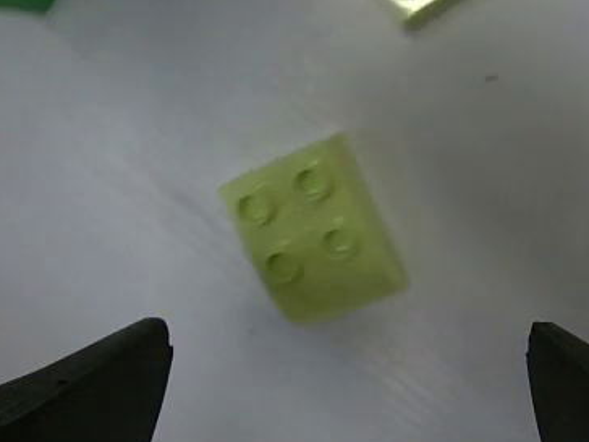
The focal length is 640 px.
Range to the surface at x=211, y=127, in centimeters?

Its depth is about 17.8 cm.

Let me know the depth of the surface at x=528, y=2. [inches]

6.0 in from the camera.

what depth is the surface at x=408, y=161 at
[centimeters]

It's 16.9 cm away.

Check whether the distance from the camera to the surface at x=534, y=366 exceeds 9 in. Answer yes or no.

no

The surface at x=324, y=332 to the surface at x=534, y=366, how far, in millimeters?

approx 67 mm

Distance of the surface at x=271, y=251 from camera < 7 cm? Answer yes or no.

no

